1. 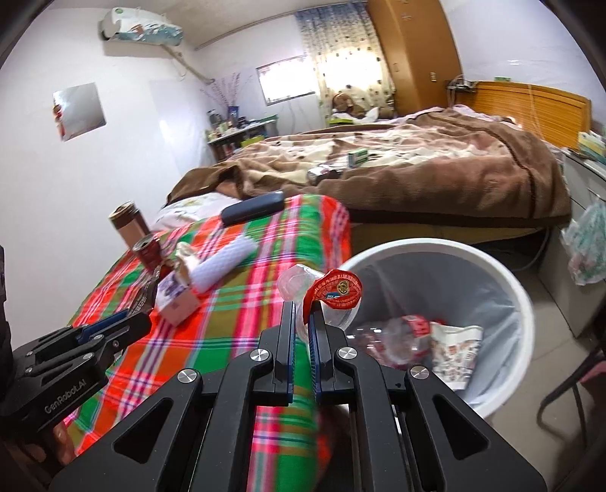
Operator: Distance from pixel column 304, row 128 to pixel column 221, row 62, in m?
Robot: Best guess: 1.388 meters.
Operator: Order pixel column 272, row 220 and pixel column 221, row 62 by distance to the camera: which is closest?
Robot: pixel column 272, row 220
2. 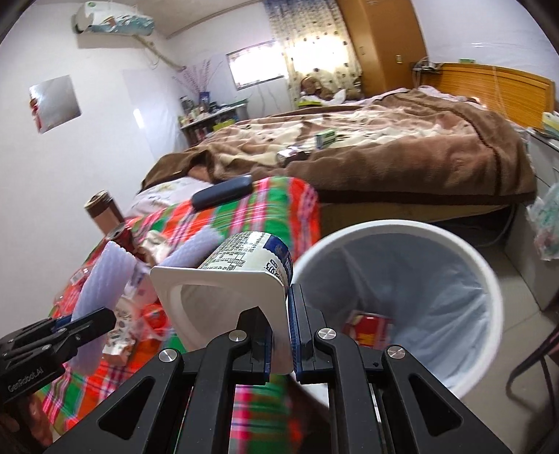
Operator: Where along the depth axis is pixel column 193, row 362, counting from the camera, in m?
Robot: 0.064 meters from the camera.
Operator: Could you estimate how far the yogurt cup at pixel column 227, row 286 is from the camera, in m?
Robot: Estimated at 0.081 meters.
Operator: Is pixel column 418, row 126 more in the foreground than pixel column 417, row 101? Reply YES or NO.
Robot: YES.
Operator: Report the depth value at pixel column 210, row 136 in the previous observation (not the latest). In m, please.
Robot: About 2.280 meters from the camera.
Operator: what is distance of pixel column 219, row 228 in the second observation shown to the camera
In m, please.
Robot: Roughly 0.382 meters from the viewpoint.
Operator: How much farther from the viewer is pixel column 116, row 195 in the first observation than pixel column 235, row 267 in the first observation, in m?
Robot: I'd say 0.847 meters.
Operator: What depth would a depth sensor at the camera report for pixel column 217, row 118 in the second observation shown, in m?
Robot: Roughly 2.319 meters.
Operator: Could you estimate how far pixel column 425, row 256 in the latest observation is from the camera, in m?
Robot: Roughly 0.249 meters.
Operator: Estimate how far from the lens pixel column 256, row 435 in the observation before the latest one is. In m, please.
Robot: 0.141 meters, roughly.
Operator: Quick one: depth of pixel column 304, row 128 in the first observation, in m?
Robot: I'd estimate 2.498 meters.
